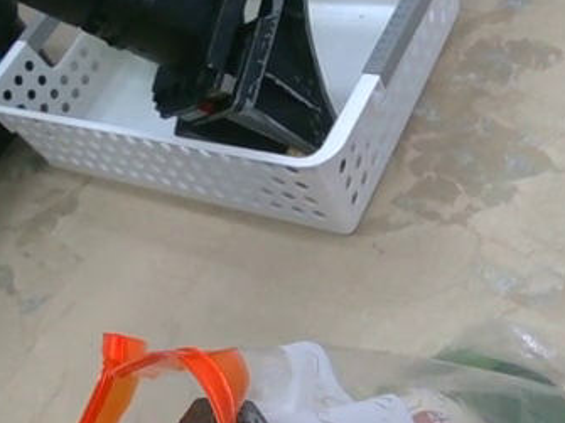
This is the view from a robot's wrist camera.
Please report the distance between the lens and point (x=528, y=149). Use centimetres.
43.5
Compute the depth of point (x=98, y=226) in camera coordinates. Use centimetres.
52.0
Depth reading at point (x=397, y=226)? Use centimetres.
43.5
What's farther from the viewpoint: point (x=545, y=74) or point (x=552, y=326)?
point (x=545, y=74)
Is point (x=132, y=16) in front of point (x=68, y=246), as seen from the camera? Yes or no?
Yes.
